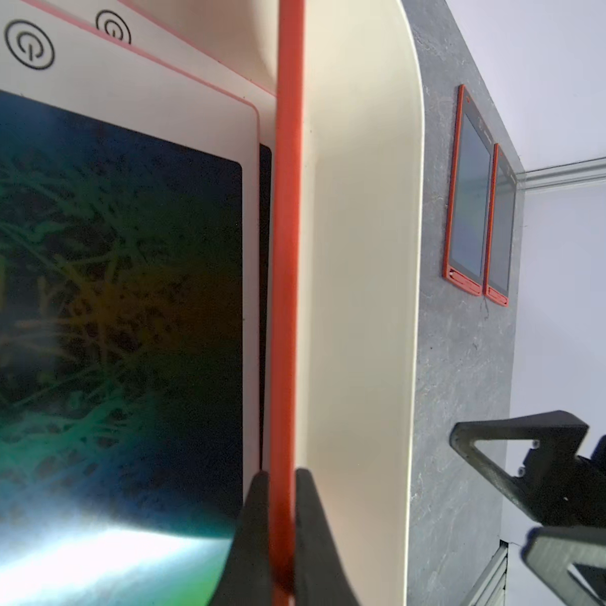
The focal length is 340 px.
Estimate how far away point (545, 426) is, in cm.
19.8
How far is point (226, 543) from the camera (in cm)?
16.3
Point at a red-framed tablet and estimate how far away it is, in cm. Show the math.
Position in the image: (464, 255)
Endpoints: (462, 289), (477, 109)
Span in the image = sqrt((477 - 462)^2 + (289 - 109)^2) = 181 px
Physical span: about 22.9 cm
Distance from the camera = focal length * physical span / span in the image = 340 * 22.9 / 181 = 43.0 cm
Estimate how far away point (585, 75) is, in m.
0.47
